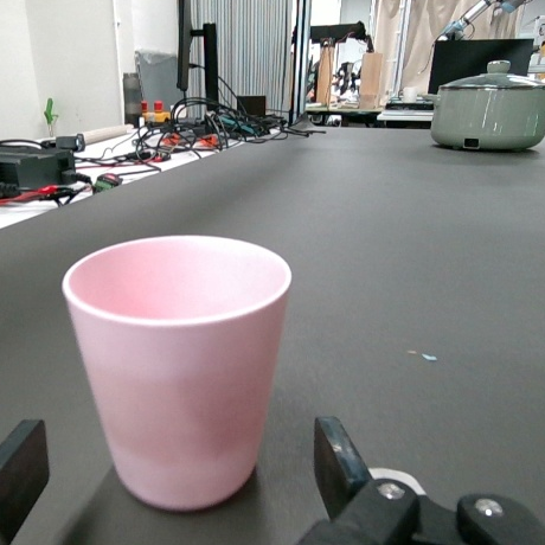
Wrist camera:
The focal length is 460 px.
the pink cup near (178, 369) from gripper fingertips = 5 cm
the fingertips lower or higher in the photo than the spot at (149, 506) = higher
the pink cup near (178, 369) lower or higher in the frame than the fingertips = higher
